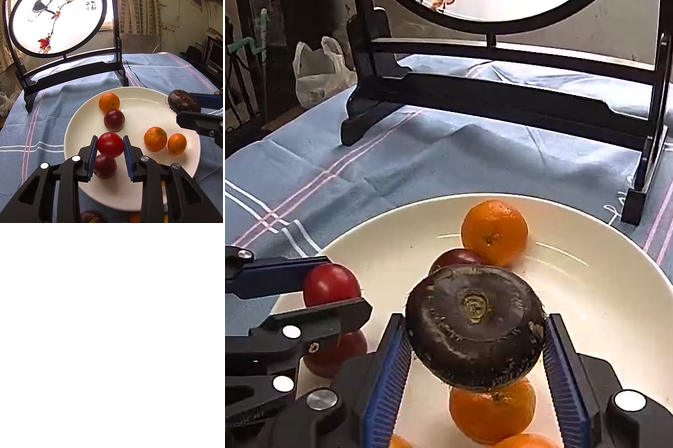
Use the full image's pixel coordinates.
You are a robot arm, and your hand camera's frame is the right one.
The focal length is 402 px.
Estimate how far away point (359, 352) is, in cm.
21.4
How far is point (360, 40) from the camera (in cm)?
43.4
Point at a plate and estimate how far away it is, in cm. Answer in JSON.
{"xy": [645, 327], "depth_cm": 22.0}
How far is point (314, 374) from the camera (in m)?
0.223
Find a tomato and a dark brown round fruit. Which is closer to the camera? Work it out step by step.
Tomato: at (330, 285), depth ≈ 17.8 cm
Dark brown round fruit: at (475, 324), depth ≈ 10.9 cm
Depths: 10.9 < 17.8
Closer: dark brown round fruit
